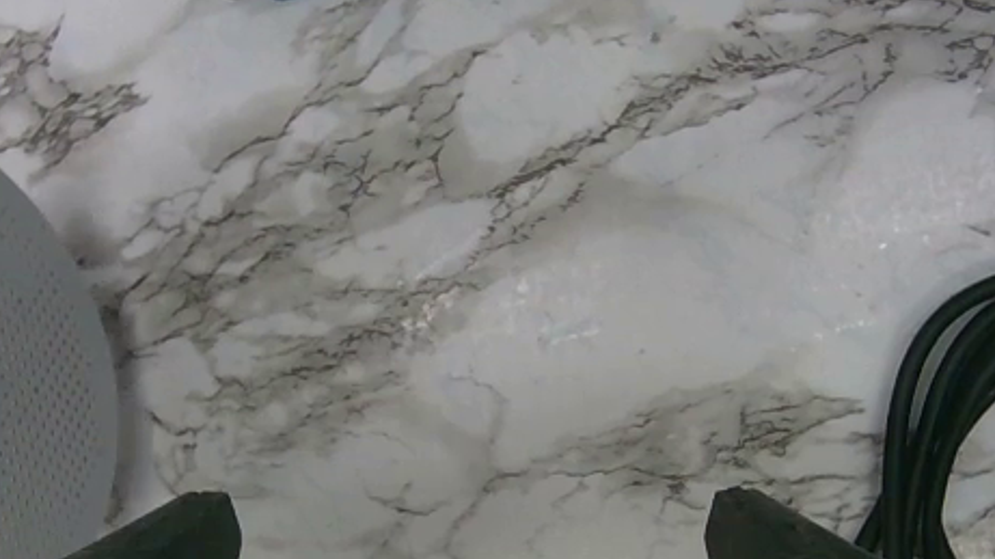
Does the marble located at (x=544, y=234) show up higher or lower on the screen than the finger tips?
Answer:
Higher.
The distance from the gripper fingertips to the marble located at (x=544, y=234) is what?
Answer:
7.0 inches.
